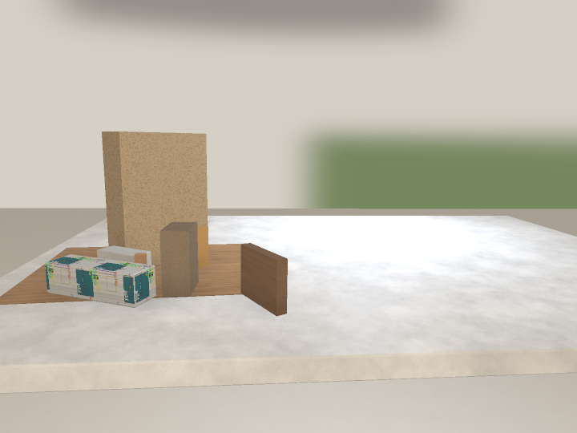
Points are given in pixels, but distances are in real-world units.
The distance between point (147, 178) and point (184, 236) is 6.7 inches.
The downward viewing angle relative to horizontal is 10 deg.
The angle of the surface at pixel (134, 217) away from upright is 0 deg.
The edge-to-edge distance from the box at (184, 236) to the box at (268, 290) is 2.6 inches.
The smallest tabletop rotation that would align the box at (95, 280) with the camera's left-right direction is 19 deg.
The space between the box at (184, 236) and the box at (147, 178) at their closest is 3.5 inches.
